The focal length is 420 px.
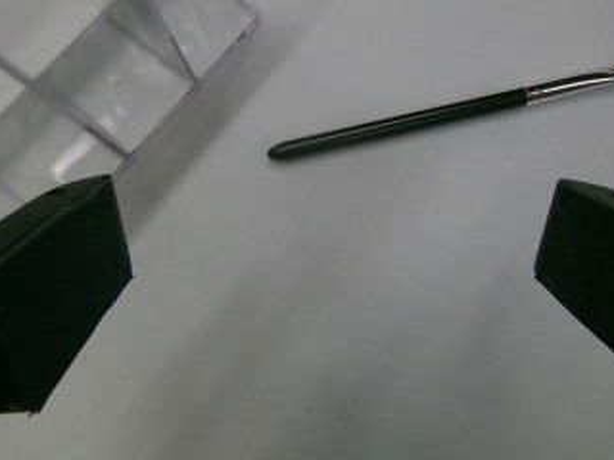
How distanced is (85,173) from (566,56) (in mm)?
203

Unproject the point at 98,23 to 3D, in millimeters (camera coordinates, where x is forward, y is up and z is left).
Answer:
(180, 90, 90)

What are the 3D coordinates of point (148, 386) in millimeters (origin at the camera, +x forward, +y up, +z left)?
(153, -58, 58)

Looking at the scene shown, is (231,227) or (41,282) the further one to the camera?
(231,227)

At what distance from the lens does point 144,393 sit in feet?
0.500

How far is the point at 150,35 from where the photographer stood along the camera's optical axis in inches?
7.01

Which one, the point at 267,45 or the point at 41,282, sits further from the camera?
the point at 267,45

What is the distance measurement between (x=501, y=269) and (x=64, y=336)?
0.143m

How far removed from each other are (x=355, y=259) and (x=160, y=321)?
78 millimetres

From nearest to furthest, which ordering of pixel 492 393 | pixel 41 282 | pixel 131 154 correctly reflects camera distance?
1. pixel 41 282
2. pixel 492 393
3. pixel 131 154

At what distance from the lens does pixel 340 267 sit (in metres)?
0.158

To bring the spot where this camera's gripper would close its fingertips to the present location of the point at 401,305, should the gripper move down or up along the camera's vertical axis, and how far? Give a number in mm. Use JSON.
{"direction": "down", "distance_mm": 33}

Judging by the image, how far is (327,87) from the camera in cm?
17.2

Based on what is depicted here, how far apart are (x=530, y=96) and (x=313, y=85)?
3.43 inches

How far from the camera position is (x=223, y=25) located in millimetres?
178

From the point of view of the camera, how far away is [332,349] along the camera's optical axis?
153mm

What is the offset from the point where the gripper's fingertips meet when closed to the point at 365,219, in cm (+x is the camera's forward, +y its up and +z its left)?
(5.4, 0.0, -1.7)

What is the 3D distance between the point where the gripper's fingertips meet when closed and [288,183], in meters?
0.061

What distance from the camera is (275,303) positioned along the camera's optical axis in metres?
0.157

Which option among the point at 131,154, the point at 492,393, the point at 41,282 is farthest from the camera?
the point at 131,154

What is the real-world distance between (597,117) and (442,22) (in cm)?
7.4

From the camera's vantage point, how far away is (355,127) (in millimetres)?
166

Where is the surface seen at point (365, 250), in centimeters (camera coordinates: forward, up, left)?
(15.9, -0.8, -2.2)

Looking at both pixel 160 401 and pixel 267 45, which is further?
pixel 267 45

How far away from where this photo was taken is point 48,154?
0.561ft

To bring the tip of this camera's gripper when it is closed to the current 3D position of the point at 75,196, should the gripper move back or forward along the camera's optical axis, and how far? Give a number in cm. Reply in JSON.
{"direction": "back", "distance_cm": 3.1}

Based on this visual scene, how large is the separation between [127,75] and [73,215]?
0.410ft
